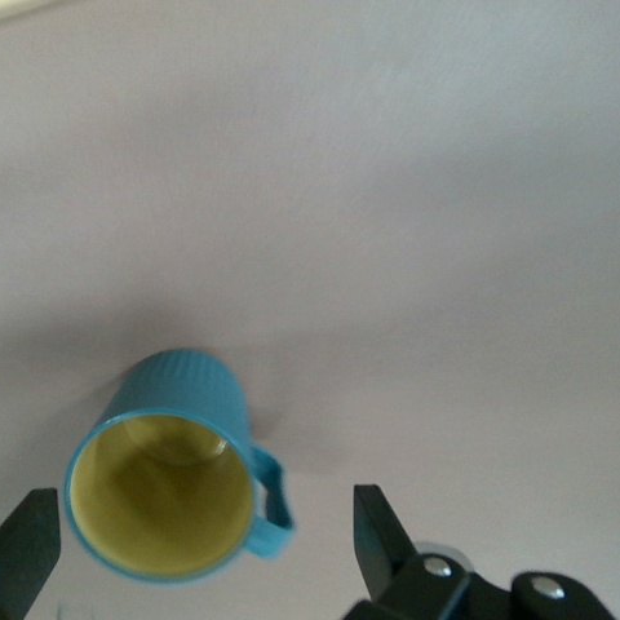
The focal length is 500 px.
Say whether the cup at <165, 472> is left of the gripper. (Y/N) Y
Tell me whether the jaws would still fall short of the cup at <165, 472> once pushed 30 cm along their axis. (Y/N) N
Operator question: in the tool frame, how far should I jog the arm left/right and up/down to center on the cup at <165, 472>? left 2.9 cm, then down 4.1 cm
